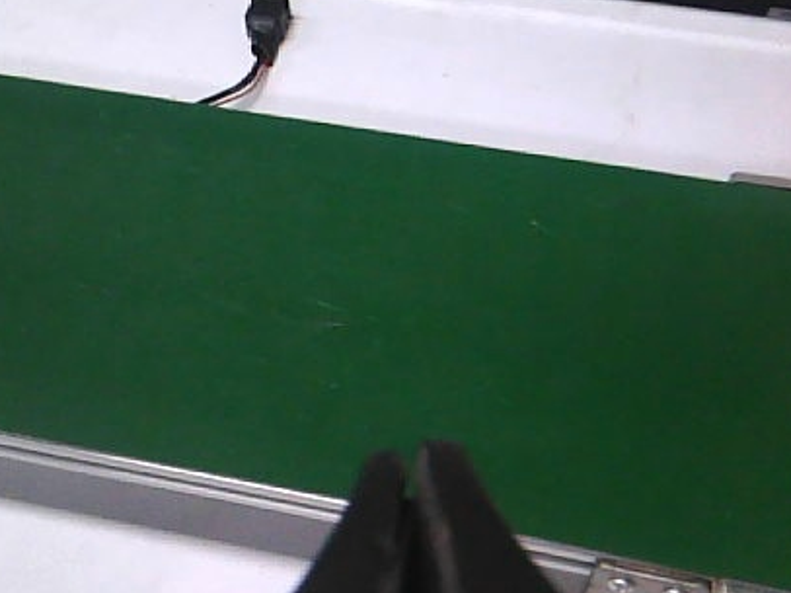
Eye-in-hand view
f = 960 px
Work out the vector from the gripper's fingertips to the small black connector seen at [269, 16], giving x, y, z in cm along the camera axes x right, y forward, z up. [-7.3, 37.8, 15.8]
